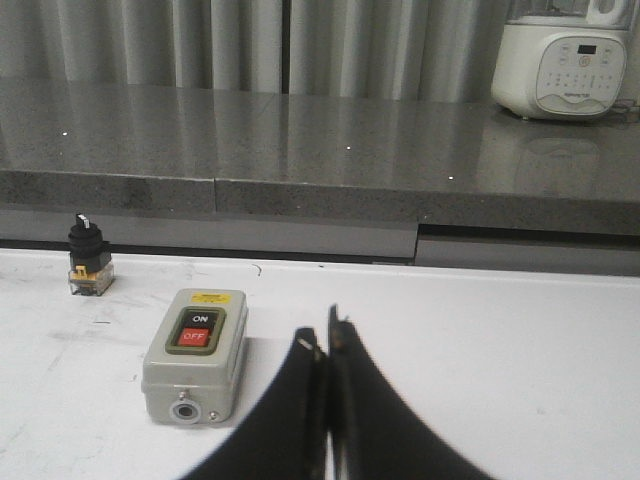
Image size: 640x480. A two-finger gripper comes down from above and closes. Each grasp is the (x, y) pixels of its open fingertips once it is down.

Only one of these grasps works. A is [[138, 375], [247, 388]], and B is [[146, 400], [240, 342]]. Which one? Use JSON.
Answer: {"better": "A", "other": "finger_hits_object"}

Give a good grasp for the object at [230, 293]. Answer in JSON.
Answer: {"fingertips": [[137, 372], [257, 351]]}

